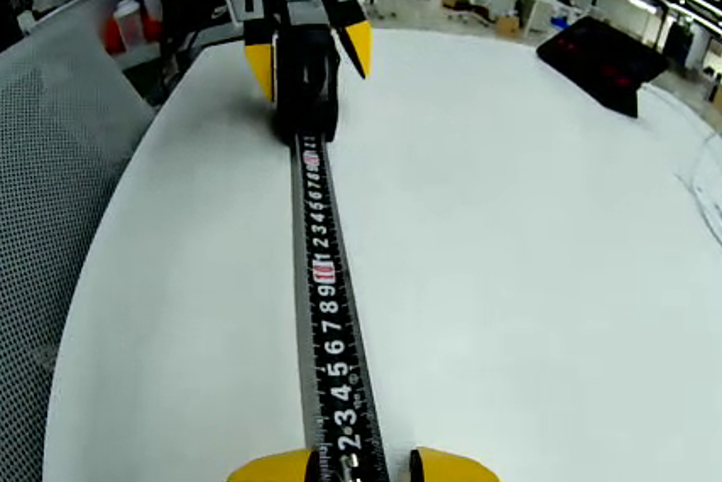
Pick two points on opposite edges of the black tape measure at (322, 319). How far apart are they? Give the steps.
True span ≈ 2.7 cm
Opposite edges: (298, 324), (356, 313)
Span in the image = √((356 - 298)² + (324 - 313)²) = 59 px
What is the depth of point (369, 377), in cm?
14.3
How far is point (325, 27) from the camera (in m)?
0.24
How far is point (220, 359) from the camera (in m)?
0.14
